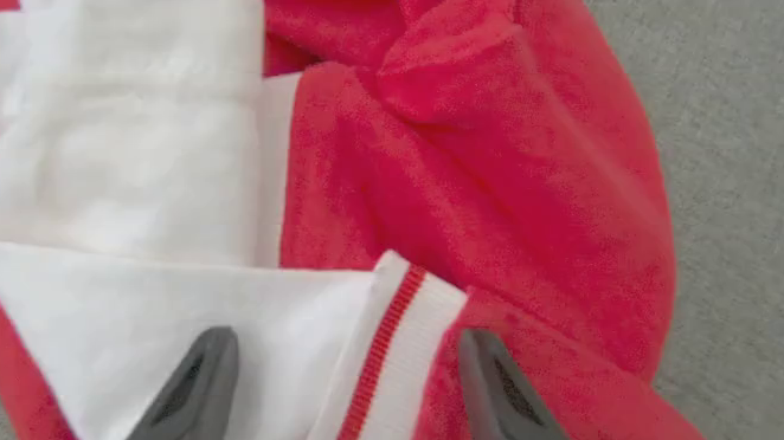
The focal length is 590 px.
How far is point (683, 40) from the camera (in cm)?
17.6
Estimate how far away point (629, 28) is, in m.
0.175
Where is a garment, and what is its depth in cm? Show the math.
Location: (432, 167)
Opposite edges: (10, 415), (649, 134)
Apparent span = sqrt((649 - 10)**2 + (415 - 134)**2) = 698 px
True span ~ 14.7 cm
Depth = focal length * true span / apparent span = 590 * 14.7 / 698 = 12.4 cm
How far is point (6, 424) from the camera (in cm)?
13.2
